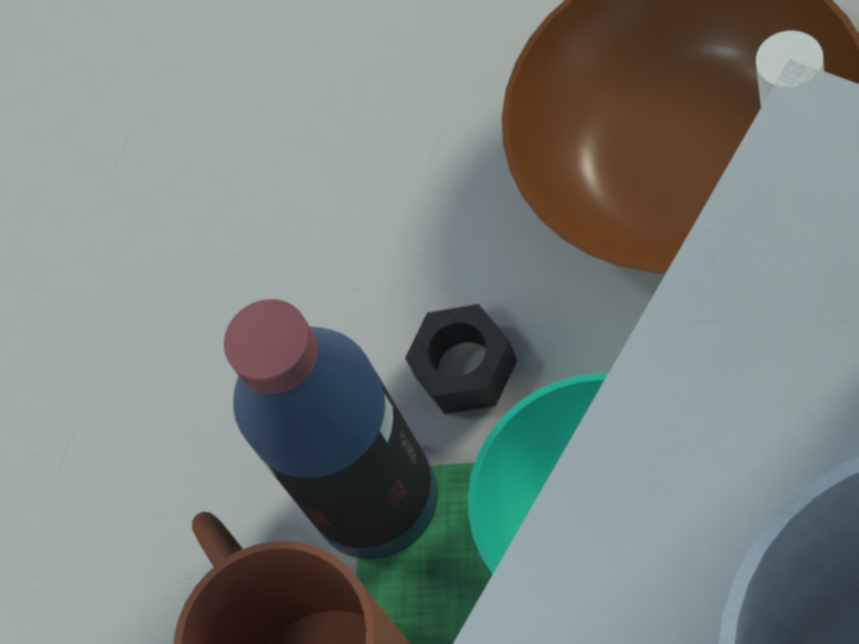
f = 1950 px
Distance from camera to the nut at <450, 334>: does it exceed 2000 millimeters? No
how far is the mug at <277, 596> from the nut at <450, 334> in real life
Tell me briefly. From the nut at <450, 334> to the mug at <277, 596> it is 136 millimeters.
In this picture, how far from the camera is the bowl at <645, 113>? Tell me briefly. Along the camera's viewing axis, the bowl at <645, 113> is 855 millimeters out.
